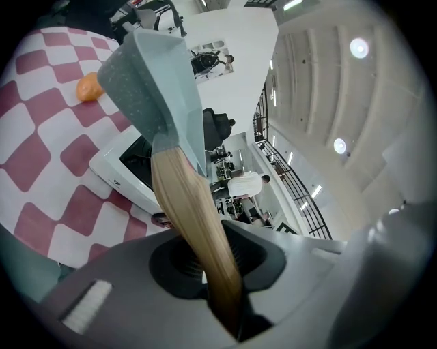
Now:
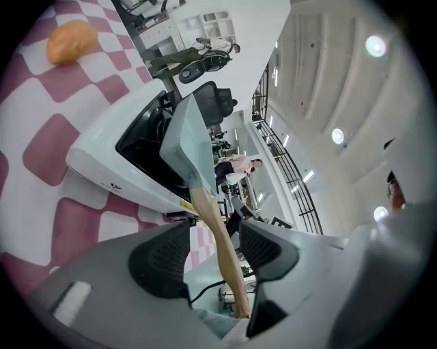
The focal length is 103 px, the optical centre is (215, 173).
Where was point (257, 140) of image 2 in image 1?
[260, 159]
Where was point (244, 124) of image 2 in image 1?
[248, 145]
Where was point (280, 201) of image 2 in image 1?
[288, 219]
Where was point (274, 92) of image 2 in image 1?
[274, 112]
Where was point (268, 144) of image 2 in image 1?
[271, 162]
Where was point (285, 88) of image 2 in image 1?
[284, 107]
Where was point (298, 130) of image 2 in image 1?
[301, 146]
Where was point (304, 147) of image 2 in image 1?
[309, 162]
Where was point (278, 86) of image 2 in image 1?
[277, 106]
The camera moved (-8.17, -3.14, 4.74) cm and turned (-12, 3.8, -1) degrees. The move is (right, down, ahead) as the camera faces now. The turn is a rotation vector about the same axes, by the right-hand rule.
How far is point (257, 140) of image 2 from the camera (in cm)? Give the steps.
In image 1: (260, 159)
Lens distortion: small
Corrected for the turn = (260, 159) rotated by (12, -3.8, 1) degrees = (255, 138)
Disparity in x = 255 − 257 = -2 px, too small to triangulate
Depth ≈ 473.2 cm
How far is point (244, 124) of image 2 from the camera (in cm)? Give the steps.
In image 1: (248, 145)
Lens distortion: small
Corrected for the turn = (248, 145) rotated by (12, -3.8, 1) degrees = (244, 121)
Disparity in y = 121 − 124 = -3 px, too small to triangulate
Depth ≈ 539.8 cm
